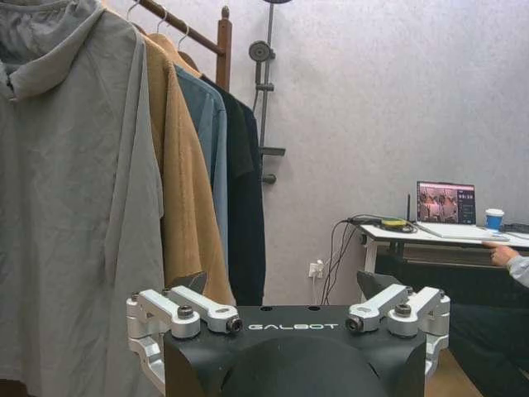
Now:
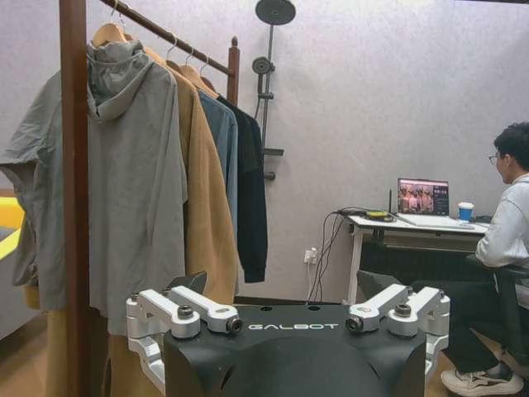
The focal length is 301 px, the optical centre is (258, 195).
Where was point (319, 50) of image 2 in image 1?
[326, 35]
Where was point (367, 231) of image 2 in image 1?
[382, 243]
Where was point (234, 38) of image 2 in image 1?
[225, 8]
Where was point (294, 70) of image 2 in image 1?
[297, 58]
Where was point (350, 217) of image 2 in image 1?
[363, 226]
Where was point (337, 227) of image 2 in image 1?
[348, 238]
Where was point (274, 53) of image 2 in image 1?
[274, 38]
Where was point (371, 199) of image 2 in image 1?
[386, 206]
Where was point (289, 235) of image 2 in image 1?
[292, 246]
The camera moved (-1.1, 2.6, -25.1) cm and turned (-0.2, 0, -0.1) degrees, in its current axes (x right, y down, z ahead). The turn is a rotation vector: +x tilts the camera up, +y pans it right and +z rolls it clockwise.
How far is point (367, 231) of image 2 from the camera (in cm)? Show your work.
Match in image 1: (382, 243)
Lens distortion: small
Corrected for the turn = (382, 243) rotated by (0.2, 0, 0.1) degrees = (382, 242)
Disparity in x = 382 − 367 = 15 px
Pixels from centre = 382 − 258 = 124 px
Depth = (focal length × move right − pixels from centre × move ahead) ÷ disparity = (301 × (-1.1) − 124 × (-25.1)) ÷ 15 = (-331.1 − (-3112.4)) ÷ 15 = 2781.3 ÷ 15 = 185.4 cm
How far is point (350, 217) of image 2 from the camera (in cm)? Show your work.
Match in image 1: (363, 226)
Lens distortion: small
Corrected for the turn = (363, 226) rotated by (0.2, 0, 0.1) degrees = (363, 225)
Disparity in x = 363 − 350 = 13 px
Pixels from centre = 363 − 258 = 105 px
Depth = (focal length × move right − pixels from centre × move ahead) ÷ disparity = (301 × (-1.1) − 105 × (-25.1)) ÷ 13 = (-331.1 − (-2635.5)) ÷ 13 = 2304.4 ÷ 13 = 177.3 cm
